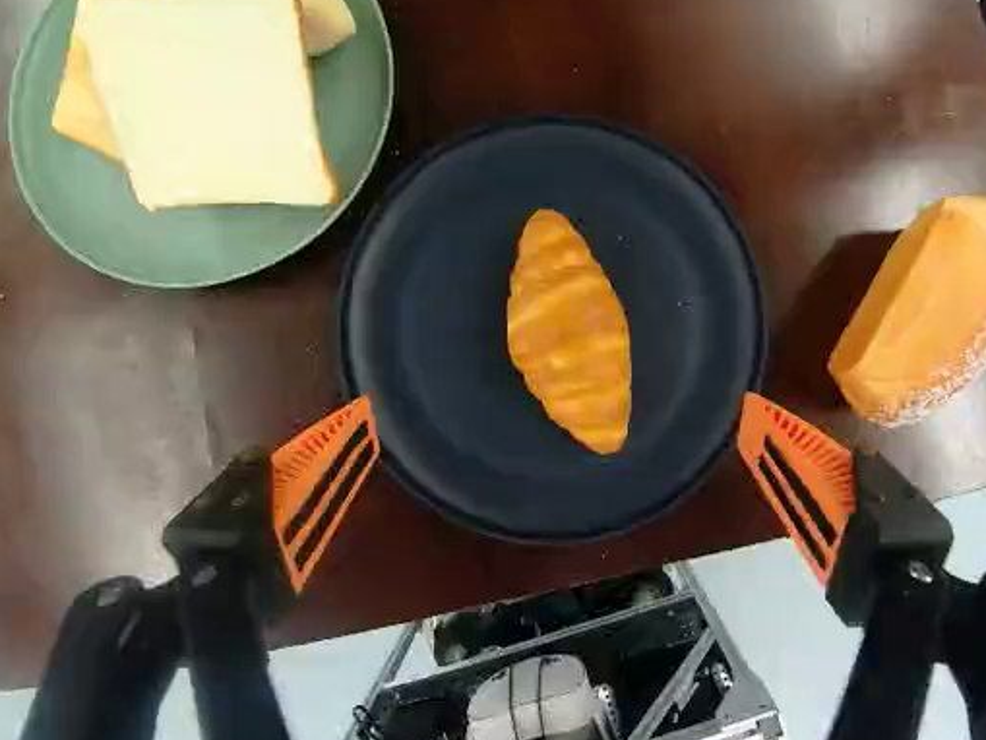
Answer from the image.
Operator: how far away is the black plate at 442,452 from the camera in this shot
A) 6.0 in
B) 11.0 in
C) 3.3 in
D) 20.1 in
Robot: B
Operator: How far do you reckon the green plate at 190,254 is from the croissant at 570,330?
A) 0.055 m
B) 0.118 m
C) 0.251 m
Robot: C
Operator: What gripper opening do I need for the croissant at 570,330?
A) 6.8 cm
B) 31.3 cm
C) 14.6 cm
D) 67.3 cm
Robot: A
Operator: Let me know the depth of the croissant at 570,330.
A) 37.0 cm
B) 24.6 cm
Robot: B
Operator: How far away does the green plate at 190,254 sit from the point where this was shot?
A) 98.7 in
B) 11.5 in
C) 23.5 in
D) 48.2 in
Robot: B
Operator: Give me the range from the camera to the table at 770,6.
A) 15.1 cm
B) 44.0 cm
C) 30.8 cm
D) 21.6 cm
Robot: C
